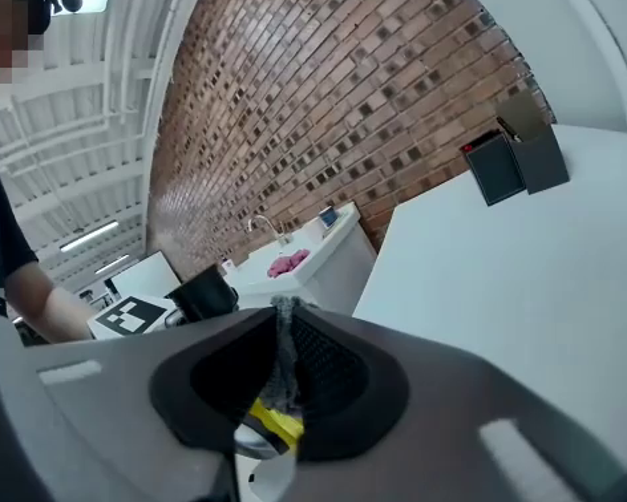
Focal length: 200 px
Q: From the camera, how far is the spot at [274, 40]? Answer in millimetres. Tell me briefly.
A: Close to 573 mm.
Q: Between the thin grey cloth located at [280, 348] and the spot at [437, 336], what's the distance? Answer in millimetres. Tell me briefly.
A: 199 mm or so.
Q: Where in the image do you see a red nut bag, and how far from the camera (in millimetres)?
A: I can't answer that: there isn't a red nut bag in the photo.
Q: In this picture, how far from the camera is the spot at [259, 304]? Answer in millimetres. Tell me briefly.
A: Depth: 814 mm.
